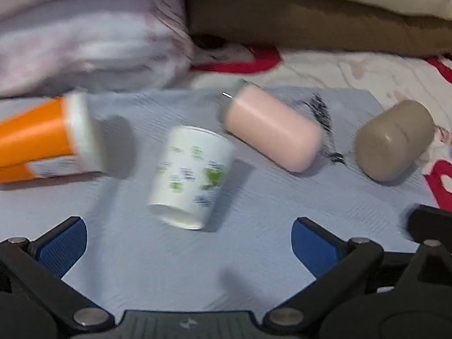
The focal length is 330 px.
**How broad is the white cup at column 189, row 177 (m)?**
0.062 m

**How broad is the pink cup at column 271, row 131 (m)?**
0.062 m

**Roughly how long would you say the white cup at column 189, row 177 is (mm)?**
101 mm

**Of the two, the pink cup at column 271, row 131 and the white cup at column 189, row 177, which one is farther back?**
the pink cup

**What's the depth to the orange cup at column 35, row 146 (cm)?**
30.1 cm

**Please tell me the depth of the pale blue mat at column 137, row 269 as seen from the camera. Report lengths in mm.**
295 mm

